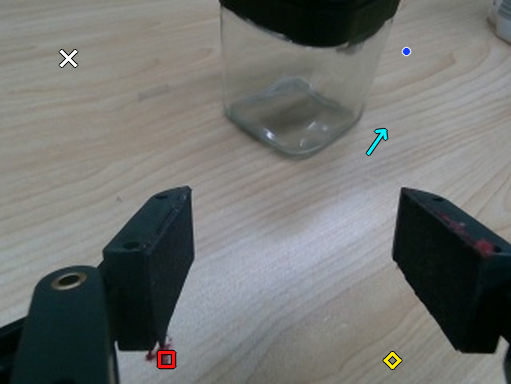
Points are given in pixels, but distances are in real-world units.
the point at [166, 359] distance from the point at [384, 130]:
0.18 m.
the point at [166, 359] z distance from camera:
0.12 m.
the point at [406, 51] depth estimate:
0.29 m.
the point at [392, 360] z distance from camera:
0.13 m.
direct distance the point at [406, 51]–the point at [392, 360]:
0.26 m.
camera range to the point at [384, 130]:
0.22 m.
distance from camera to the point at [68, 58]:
0.26 m.
